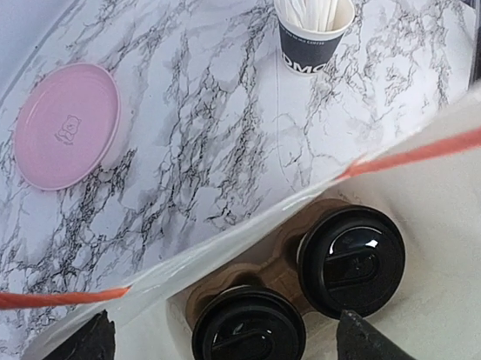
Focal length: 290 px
Prompt: I want to know the distance between the gripper fingertips and the takeout cup. (Unit: cm) Just the number.
Response: 30.2

